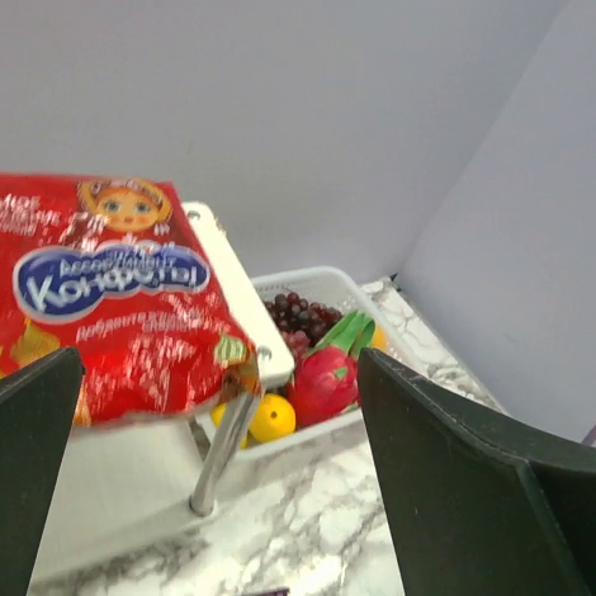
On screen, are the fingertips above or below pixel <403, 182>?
below

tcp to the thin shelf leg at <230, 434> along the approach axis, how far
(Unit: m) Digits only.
0.10

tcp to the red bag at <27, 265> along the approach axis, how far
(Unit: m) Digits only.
0.13

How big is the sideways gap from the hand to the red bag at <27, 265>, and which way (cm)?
12 left

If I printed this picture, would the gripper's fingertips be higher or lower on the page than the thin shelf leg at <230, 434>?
higher

